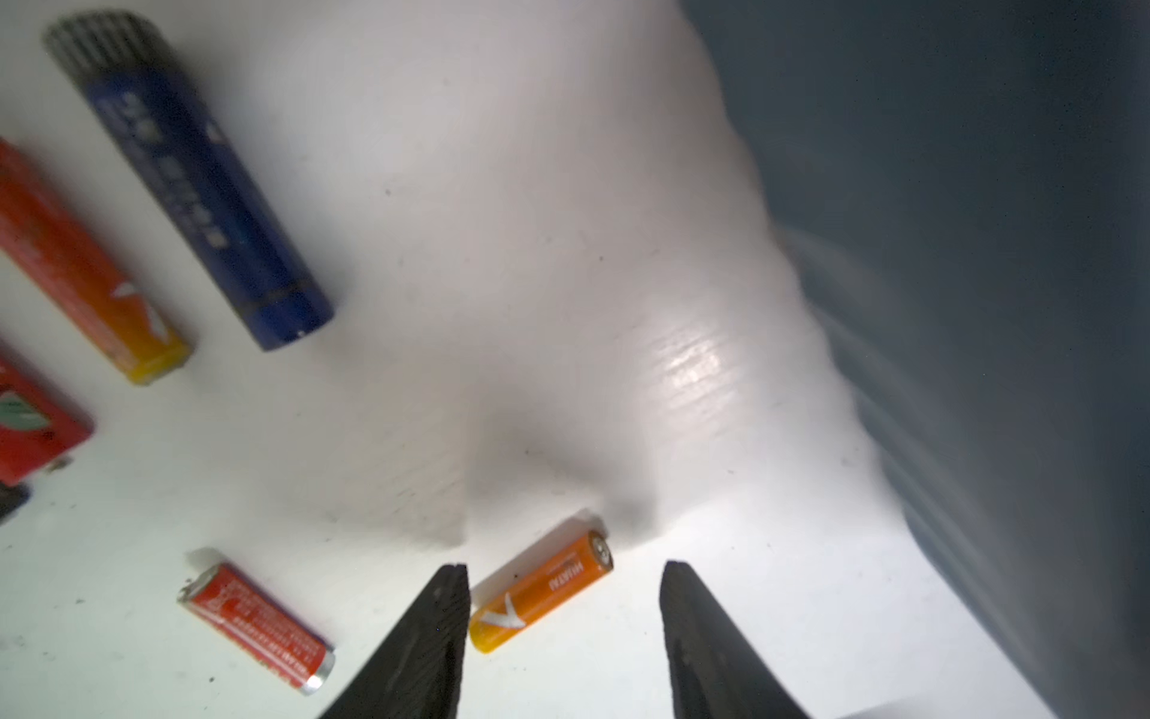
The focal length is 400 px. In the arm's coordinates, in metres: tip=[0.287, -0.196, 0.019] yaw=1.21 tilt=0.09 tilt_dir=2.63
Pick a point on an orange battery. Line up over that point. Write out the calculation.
Orange battery: pixel (541, 592)
Going straight down, the gripper lands at: (570, 560)
Error right in the image ~ -0.007 m
Error up in the image ~ -0.009 m
Image right, in the arm's axes = (cos(yaw), sin(yaw)) = (cos(1.21), sin(1.21)) = (0.353, 0.936)
Image up, in the arm's axes = (-sin(yaw), cos(yaw)) = (-0.936, 0.353)
Move = error right * image right + error up * image up = -0.007 * (0.353, 0.936) + (-0.009) * (-0.936, 0.353) = (0.006, -0.010) m
Goal = tip + move = (0.287, -0.196) + (0.006, -0.010) = (0.293, -0.206) m
Distance to move = sqrt(0.006**2 + (-0.010)**2) = 0.012 m
Already lined up (within 0.02 m)? 0.012 < 0.02, so yes
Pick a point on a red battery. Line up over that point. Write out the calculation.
Red battery: pixel (258, 625)
Going straight down, the gripper lands at: (570, 560)
Error right in the image ~ -0.082 m
Error up in the image ~ -0.018 m
Image right, in the arm's axes = (cos(yaw), sin(yaw)) = (cos(1.21), sin(1.21)) = (0.353, 0.936)
Image up, in the arm's axes = (-sin(yaw), cos(yaw)) = (-0.936, 0.353)
Move = error right * image right + error up * image up = -0.082 * (0.353, 0.936) + (-0.018) * (-0.936, 0.353) = (-0.012, -0.083) m
Goal = tip + move = (0.287, -0.196) + (-0.012, -0.083) = (0.275, -0.279) m
Distance to move = sqrt((-0.012)**2 + (-0.083)**2) = 0.084 m
Already lined up (within 0.02 m)? 0.084 >= 0.02, so no
